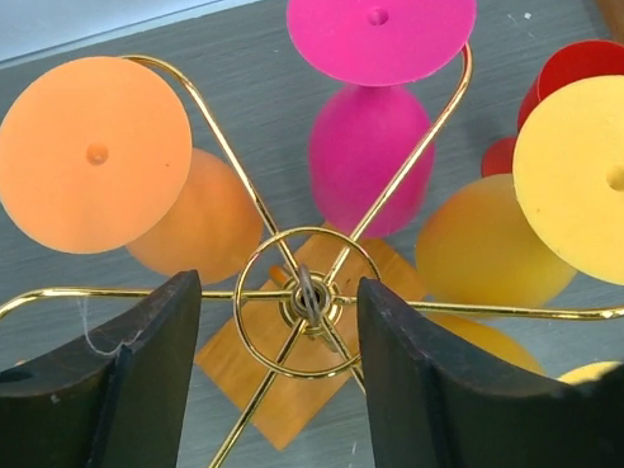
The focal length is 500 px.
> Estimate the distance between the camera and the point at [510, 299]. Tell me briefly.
Around 10.6 inches.
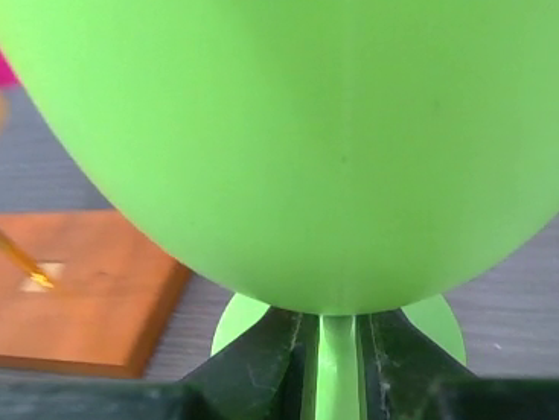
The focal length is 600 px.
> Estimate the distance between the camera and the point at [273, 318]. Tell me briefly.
Around 4.4 inches.
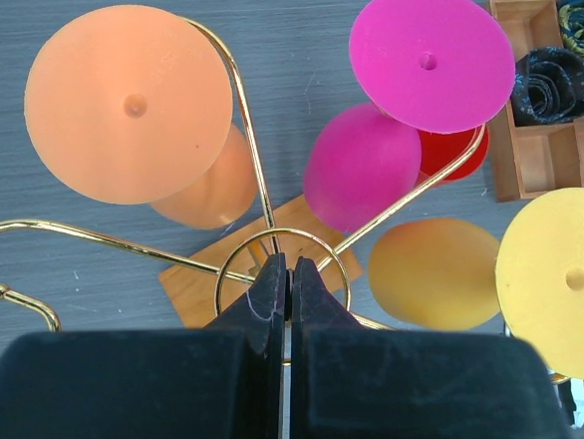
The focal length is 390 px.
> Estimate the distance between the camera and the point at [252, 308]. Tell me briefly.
Around 3.7 inches.
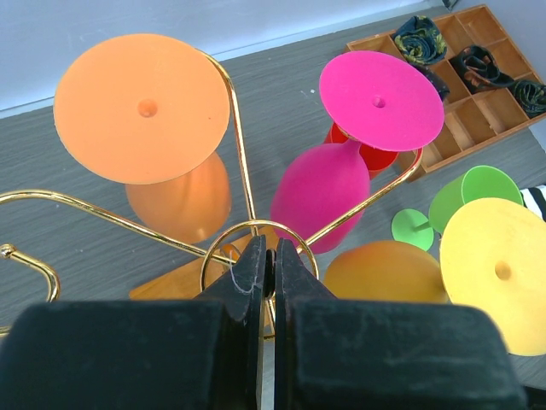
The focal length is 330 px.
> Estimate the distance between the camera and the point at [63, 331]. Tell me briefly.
Around 1.3 inches.
